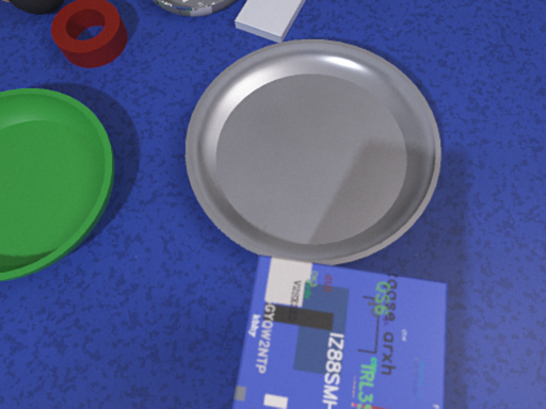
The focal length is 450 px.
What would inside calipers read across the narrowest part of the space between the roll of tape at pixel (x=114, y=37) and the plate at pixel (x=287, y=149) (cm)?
9.4 cm
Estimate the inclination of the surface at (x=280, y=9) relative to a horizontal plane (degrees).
0 deg
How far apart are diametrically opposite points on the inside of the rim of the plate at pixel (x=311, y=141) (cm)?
17.0 cm
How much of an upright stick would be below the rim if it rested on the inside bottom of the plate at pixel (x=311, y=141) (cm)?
1.7 cm
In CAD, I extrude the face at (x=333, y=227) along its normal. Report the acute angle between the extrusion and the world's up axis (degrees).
0 deg
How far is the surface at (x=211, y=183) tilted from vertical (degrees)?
59 deg
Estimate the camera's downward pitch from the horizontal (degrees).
69 deg
